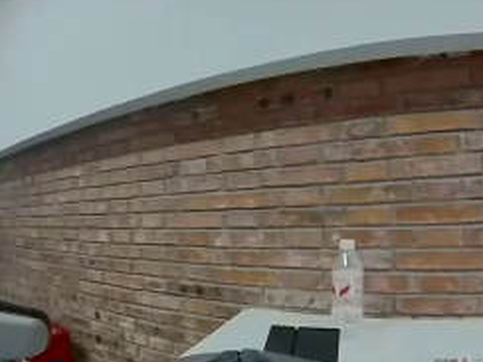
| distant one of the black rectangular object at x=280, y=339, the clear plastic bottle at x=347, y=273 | clear plastic bottle |
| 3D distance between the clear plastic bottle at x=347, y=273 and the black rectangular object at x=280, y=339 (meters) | 0.236 |
